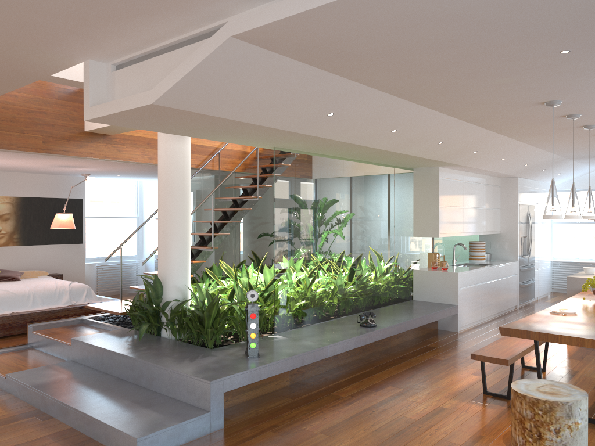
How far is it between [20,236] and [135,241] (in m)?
2.42

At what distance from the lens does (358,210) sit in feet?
20.9

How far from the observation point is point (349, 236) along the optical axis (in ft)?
20.4

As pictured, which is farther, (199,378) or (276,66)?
(199,378)

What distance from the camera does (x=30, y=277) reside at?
8412mm

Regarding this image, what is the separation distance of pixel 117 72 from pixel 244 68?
1192 millimetres

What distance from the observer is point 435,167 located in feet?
23.6

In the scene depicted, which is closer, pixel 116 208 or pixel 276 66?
pixel 276 66

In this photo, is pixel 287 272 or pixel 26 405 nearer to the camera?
pixel 26 405

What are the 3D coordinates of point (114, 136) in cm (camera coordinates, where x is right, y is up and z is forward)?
(-227, 108, 639)

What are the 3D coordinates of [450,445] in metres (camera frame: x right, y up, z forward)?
(1.04, -1.51, 3.49)

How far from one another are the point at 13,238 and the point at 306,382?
256 inches

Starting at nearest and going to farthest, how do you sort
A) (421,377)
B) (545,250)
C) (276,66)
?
(276,66) < (421,377) < (545,250)

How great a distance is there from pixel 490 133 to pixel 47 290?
6.30m

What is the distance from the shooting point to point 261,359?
426 cm

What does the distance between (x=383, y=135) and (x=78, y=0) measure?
3.01 m

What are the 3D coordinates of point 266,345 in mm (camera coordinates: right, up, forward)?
(-286, -1129, 4734)

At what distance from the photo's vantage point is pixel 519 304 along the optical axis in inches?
353

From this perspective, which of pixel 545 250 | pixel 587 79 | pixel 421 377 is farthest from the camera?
pixel 545 250

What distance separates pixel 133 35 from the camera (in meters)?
3.29

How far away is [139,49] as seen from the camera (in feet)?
11.7

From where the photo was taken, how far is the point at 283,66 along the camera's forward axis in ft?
10.7

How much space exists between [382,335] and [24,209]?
681cm
